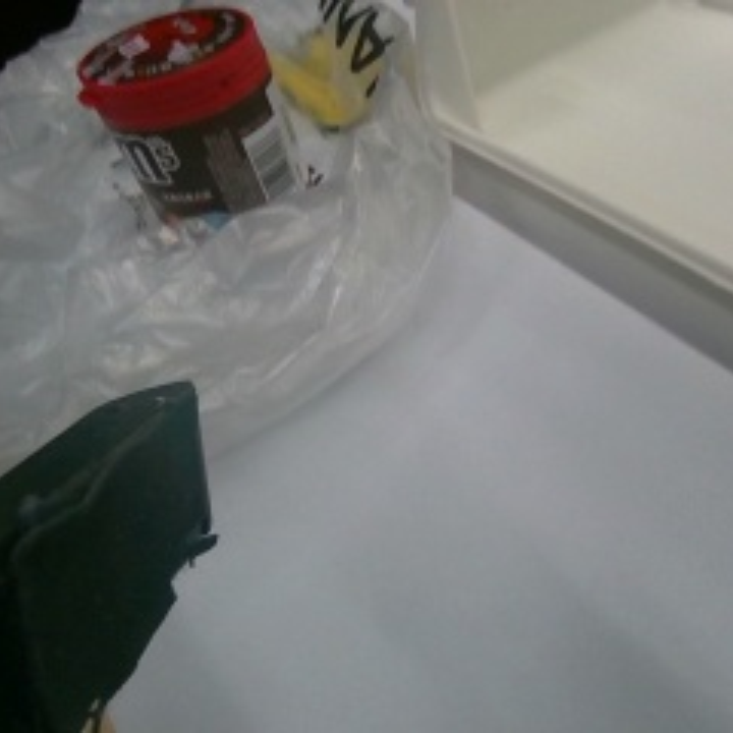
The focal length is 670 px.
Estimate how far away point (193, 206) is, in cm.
24.9
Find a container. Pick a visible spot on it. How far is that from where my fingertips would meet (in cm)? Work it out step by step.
Where the fingertips would meet: pixel (521, 404), depth: about 11.2 cm
Container: pixel (175, 77), depth: about 21.6 cm
Forward = object depth - fingertip depth = 21.6 - 11.2 = 10.4 cm
Right of the fingertips: about -10.5 cm
Down from the fingertips: about -10.1 cm
Total distance = sqrt(forward^2 + right^2 + down^2) = sqrt(10.4^2 + (-10.5)^2 + (-10.1)^2) = 17.9 cm
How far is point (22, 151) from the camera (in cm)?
26.6
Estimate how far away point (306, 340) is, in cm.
18.1
